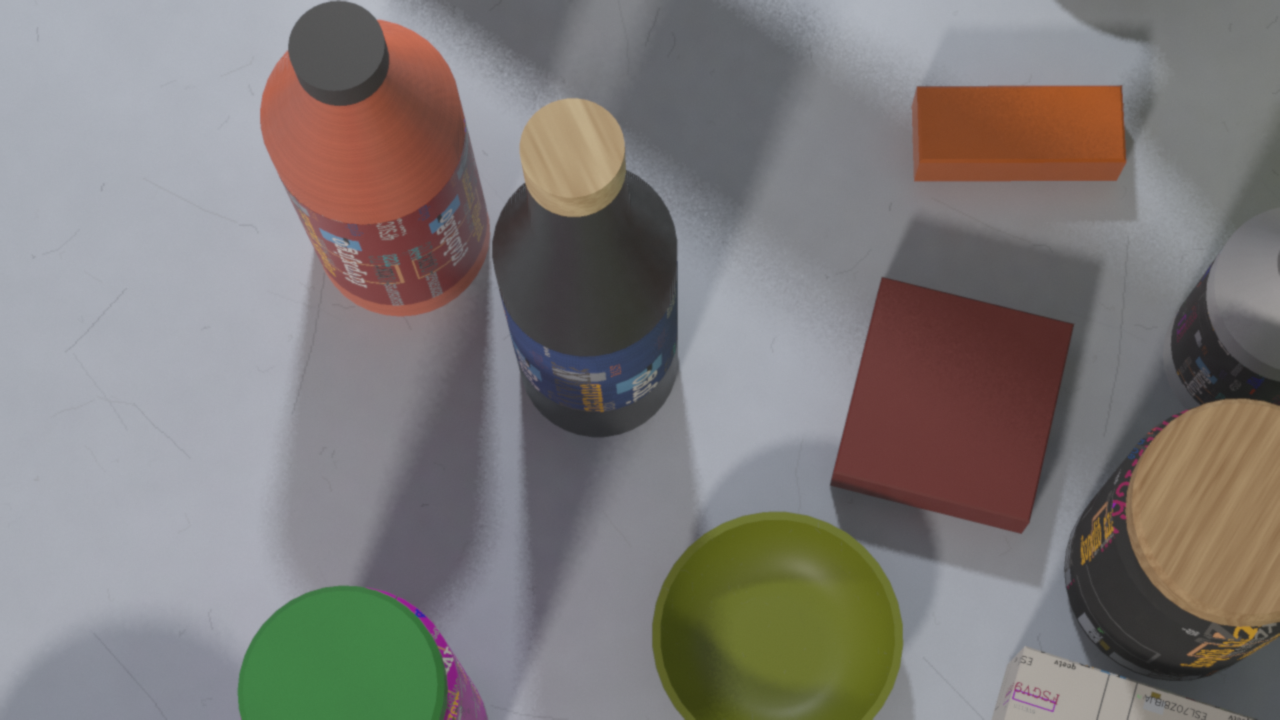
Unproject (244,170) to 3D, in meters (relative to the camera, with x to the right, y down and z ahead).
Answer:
(-0.153, -0.073, 0.922)

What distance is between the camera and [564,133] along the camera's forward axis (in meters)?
0.678

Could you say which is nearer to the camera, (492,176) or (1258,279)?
(1258,279)

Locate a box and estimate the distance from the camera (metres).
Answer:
[952,405], 0.869 metres

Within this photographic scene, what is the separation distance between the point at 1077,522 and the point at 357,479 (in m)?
0.266

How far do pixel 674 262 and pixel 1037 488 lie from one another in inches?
7.82

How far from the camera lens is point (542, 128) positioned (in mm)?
678

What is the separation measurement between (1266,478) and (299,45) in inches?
13.12

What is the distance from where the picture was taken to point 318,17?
73.8 cm

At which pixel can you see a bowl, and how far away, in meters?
(777, 624), 0.868 meters

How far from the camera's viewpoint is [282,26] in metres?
0.937

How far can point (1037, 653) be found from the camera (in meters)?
0.819

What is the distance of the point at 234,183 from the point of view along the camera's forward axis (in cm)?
92.0

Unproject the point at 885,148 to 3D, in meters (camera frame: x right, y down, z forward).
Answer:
(0.095, -0.082, 0.920)

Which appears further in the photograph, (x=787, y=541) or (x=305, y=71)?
(x=787, y=541)

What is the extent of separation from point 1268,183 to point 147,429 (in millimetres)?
438

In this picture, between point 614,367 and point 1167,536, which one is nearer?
point 1167,536

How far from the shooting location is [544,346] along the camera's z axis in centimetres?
78.1

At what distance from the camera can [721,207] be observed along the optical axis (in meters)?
0.914
